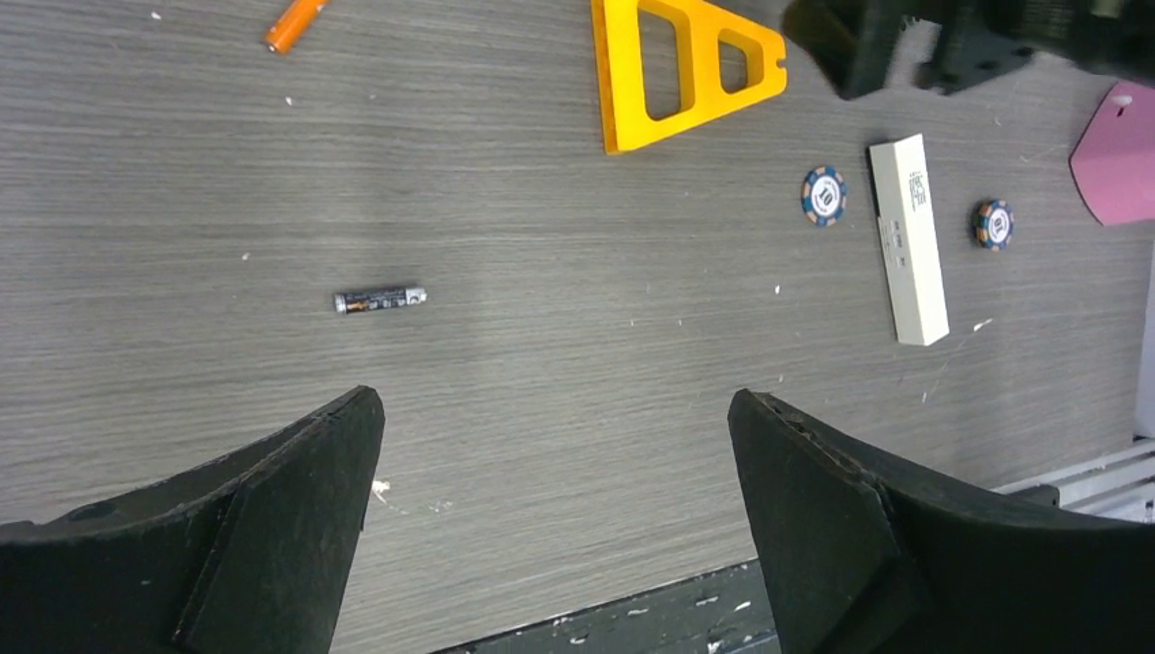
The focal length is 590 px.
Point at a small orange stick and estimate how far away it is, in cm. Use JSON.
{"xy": [290, 34], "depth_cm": 25.5}
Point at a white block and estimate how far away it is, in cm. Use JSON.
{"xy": [896, 157], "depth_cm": 40.0}
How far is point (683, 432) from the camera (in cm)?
37.6
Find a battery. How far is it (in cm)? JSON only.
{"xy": [387, 299], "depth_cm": 28.3}
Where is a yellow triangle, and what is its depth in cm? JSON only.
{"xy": [623, 119], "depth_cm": 31.8}
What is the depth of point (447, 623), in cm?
32.3
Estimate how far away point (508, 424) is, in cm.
32.6
